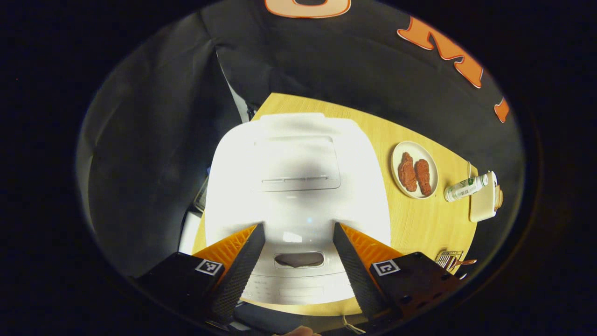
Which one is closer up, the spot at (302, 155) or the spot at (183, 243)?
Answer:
The spot at (302, 155)
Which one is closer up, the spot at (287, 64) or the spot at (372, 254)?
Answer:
The spot at (372, 254)
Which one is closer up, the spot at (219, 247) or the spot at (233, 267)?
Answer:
The spot at (233, 267)
